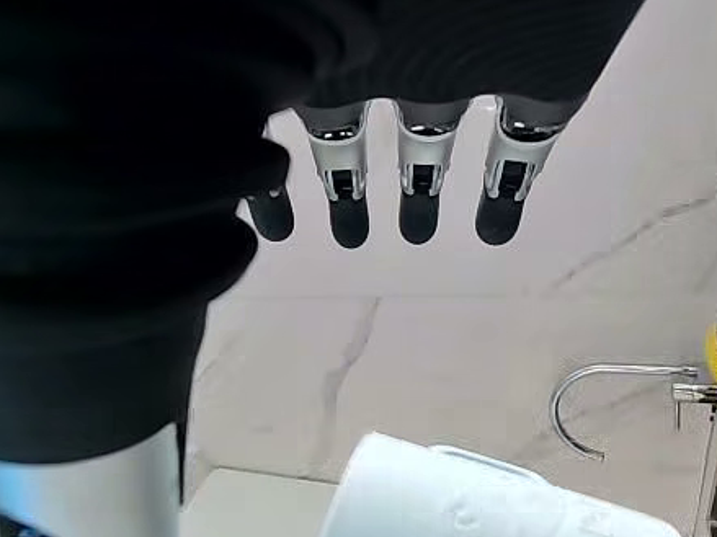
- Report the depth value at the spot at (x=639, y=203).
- 808 millimeters
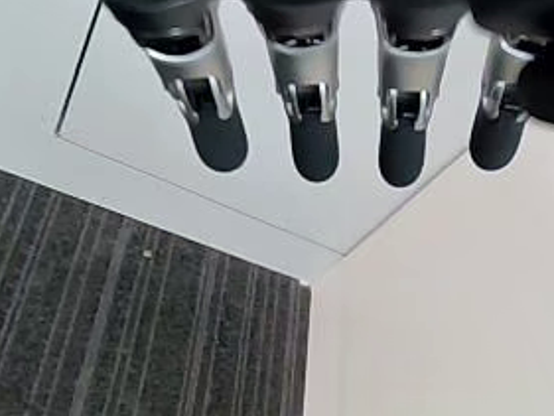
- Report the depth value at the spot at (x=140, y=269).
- 747 millimeters
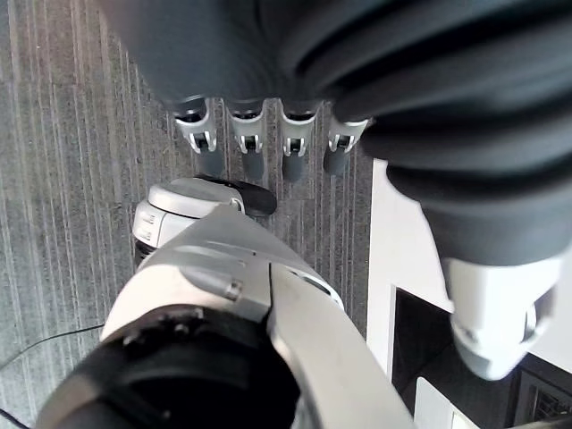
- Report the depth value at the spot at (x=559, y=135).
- 43 millimeters
